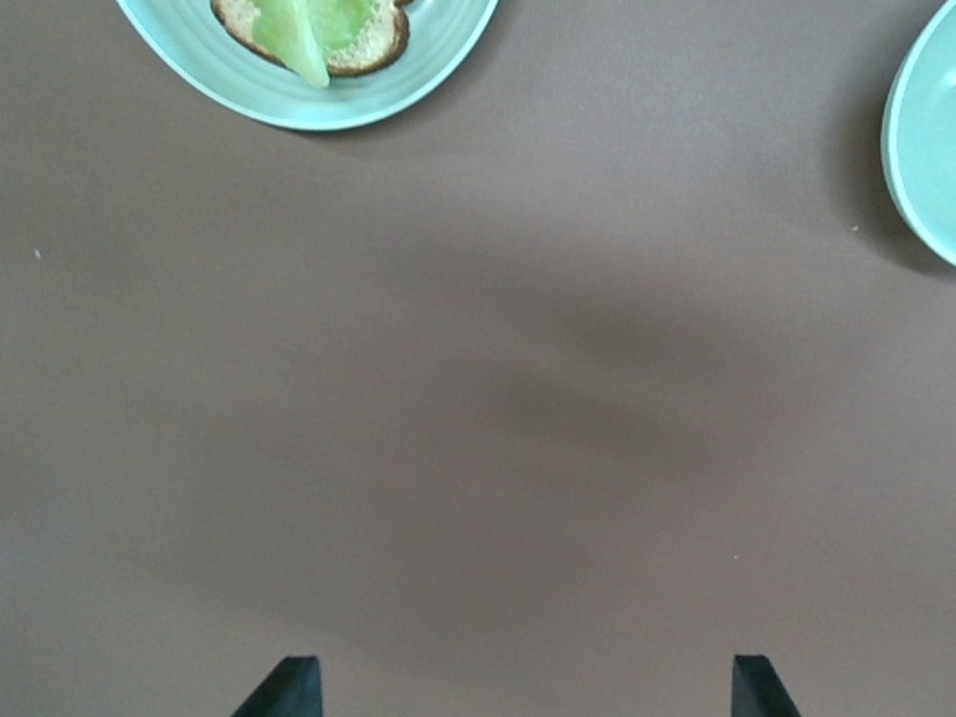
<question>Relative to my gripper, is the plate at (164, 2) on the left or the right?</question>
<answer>Left</answer>
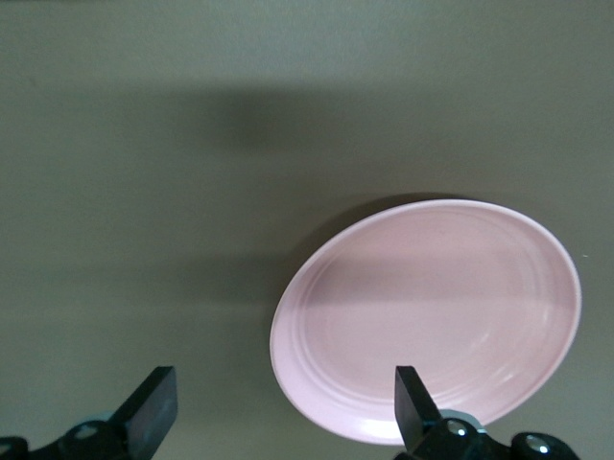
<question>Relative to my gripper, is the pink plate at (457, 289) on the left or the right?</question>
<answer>Right</answer>
